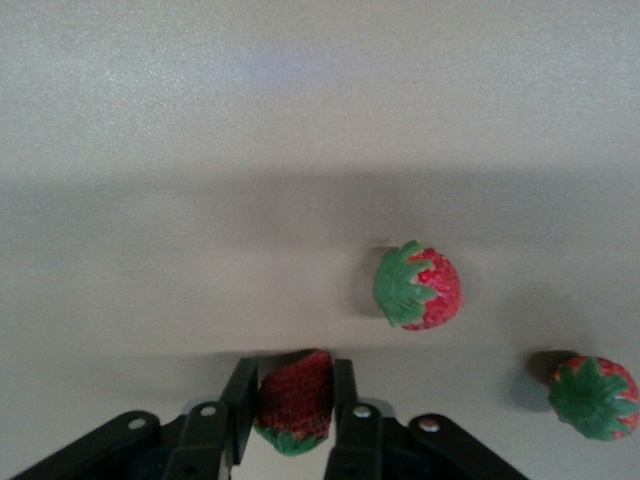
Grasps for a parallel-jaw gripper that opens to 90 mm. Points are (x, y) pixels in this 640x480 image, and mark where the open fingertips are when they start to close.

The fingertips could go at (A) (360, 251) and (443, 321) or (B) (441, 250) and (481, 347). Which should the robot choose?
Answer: A

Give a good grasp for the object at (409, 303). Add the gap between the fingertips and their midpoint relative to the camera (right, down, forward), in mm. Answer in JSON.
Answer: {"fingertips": [[352, 316], [468, 240]], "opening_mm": 53, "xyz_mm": [33, 15, 148]}

